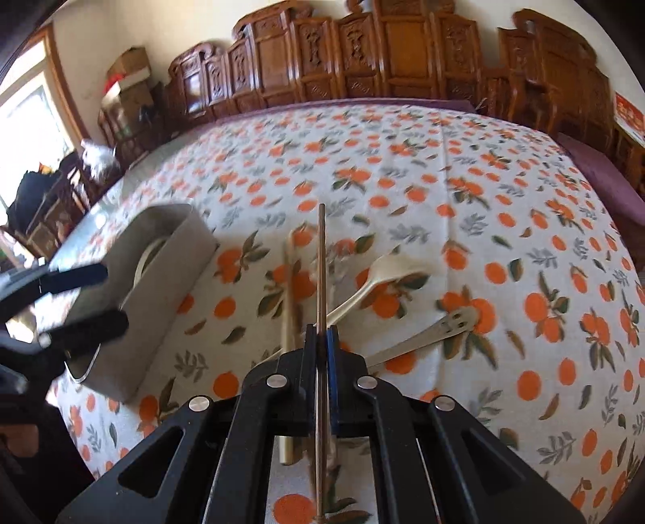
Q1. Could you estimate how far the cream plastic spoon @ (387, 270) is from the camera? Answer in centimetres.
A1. about 16.3cm

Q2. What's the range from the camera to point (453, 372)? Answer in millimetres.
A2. about 129mm

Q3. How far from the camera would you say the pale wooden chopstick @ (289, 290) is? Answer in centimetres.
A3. about 19.4cm

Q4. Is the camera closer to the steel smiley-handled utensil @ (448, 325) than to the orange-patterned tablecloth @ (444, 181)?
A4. yes

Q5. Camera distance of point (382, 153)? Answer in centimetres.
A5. about 31.2cm

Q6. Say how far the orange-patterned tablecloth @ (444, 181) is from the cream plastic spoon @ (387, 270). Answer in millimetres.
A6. about 166mm

